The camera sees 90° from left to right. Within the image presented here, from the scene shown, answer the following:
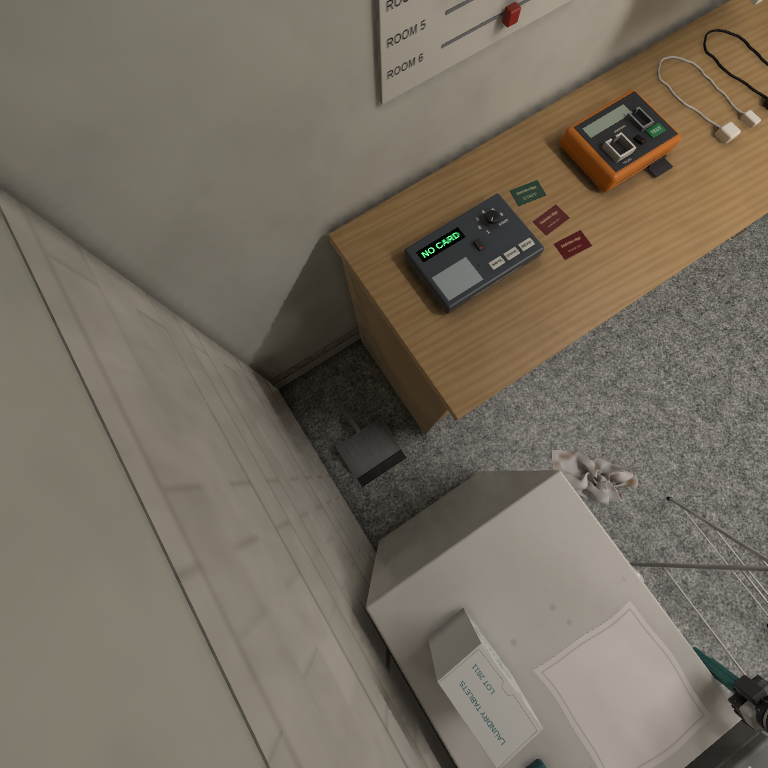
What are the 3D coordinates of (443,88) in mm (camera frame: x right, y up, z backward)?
(133, 662, -856)

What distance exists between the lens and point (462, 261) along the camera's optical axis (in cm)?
95.6

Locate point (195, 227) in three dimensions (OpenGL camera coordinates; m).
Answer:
(-0.392, 0.325, -0.794)

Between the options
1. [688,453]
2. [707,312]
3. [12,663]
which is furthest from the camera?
[707,312]

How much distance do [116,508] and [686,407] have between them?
7.150 ft

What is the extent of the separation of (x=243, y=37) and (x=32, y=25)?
251mm

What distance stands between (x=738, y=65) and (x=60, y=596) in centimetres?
187.8

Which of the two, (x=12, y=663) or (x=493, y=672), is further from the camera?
(x=493, y=672)

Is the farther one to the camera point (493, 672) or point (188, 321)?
point (188, 321)

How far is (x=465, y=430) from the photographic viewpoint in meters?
1.778

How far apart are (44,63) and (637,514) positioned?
2176mm

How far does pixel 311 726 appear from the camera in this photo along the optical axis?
471 millimetres

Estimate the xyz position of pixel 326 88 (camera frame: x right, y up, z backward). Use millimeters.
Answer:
(-105, 540, -699)

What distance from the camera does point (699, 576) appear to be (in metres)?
1.619

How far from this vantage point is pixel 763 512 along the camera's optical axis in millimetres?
1670

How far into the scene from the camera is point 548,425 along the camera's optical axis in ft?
5.821

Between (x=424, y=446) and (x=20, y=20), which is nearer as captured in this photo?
(x=20, y=20)

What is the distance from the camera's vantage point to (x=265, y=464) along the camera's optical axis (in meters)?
0.936

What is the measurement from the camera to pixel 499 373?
932mm

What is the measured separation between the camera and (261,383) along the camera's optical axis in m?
1.528

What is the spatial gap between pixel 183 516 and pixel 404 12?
865 mm

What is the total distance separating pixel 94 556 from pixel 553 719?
94.1 centimetres

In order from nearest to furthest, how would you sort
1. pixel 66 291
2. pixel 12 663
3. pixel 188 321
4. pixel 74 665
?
pixel 12 663
pixel 74 665
pixel 66 291
pixel 188 321
